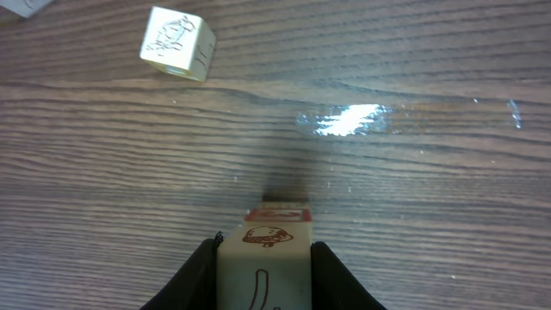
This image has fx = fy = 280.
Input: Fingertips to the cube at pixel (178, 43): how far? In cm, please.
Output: 12.5 cm
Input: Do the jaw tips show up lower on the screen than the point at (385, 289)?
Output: no
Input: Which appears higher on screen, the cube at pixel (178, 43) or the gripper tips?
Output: the cube at pixel (178, 43)
